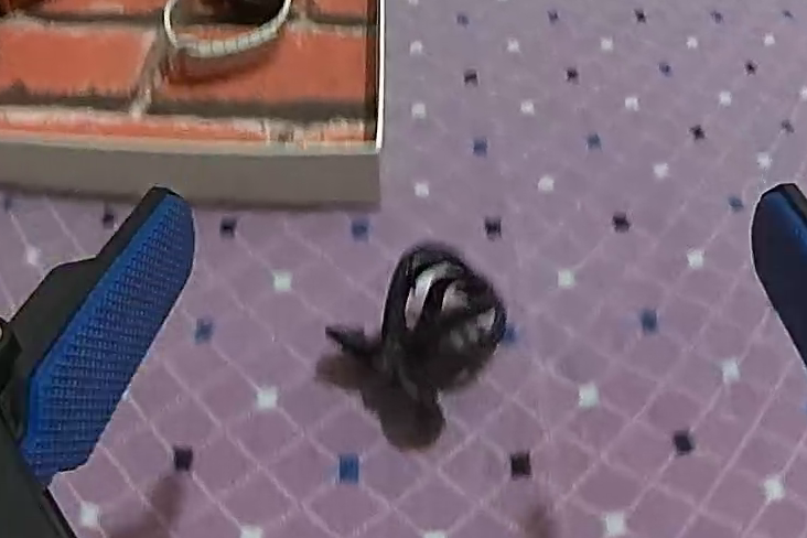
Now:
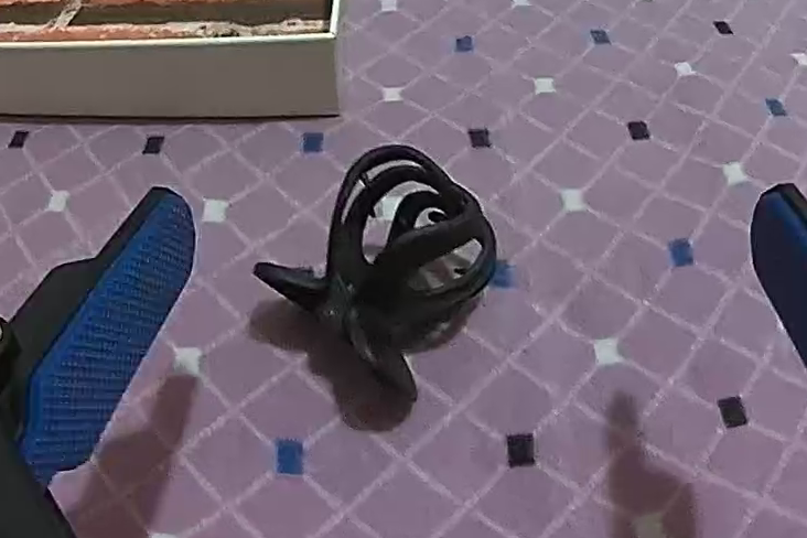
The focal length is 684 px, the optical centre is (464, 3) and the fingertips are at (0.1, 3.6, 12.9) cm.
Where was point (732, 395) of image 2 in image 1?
[683, 429]
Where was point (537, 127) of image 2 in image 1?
[539, 219]
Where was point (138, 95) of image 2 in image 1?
[209, 184]
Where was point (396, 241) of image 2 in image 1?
[431, 312]
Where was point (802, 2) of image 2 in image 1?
[769, 107]
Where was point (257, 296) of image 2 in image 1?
[320, 349]
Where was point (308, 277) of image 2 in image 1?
[362, 336]
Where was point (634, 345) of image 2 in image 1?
[609, 389]
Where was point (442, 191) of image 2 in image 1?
[468, 278]
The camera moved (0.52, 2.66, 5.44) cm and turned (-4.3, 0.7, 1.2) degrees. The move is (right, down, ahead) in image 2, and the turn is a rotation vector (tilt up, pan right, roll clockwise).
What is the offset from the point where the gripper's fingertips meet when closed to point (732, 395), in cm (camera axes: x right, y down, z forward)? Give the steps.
In image 1: (683, 429)
Lens distortion: too large to triangulate
Estimated depth ≈ 14.0 cm
Right of the camera ≈ 6.7 cm
Down from the camera ≈ 9.8 cm
From the fingertips = (right, down, depth) - fingertips = (6.7, 9.8, 14.0) - (0.1, 3.6, 12.9) = (6.6, 6.2, 1.1) cm
Between the fingers? no
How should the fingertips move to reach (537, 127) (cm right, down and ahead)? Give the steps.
In image 1: (539, 219)
Lens distortion: too large to triangulate
Estimated depth ≈ 22.0 cm
Right of the camera = (x - centre x) · depth / focal length = (537 - 464) · 22.0 / 684 = 2.3 cm
Down from the camera = (y - centre y) · depth / focal length = (127 - 3) · 22.0 / 684 = 4.0 cm
From the fingertips = (right, down, depth) - fingertips = (2.3, 4.0, 22.0) - (0.1, 3.6, 12.9) = (2.2, 0.4, 9.1) cm
Between the fingers? no
